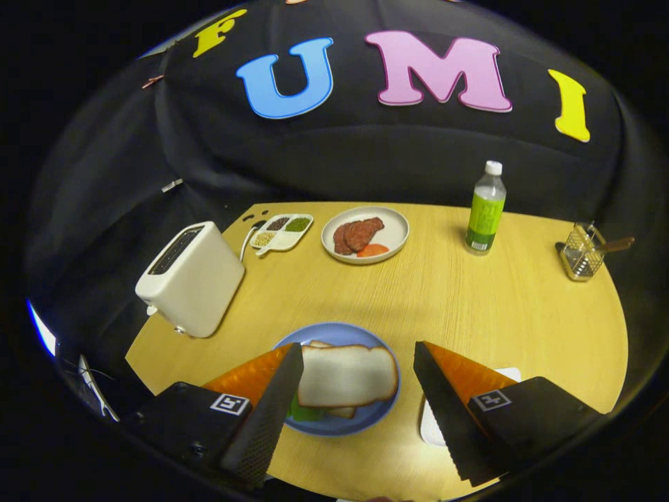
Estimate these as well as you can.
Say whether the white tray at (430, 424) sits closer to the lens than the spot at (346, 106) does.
yes
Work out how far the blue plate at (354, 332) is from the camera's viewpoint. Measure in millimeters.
311 millimeters
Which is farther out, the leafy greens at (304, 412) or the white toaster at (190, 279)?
the white toaster
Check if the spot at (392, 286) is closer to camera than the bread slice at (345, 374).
no
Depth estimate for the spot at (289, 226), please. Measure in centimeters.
61.2 centimeters
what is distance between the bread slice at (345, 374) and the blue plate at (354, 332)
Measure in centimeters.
7.5 centimeters
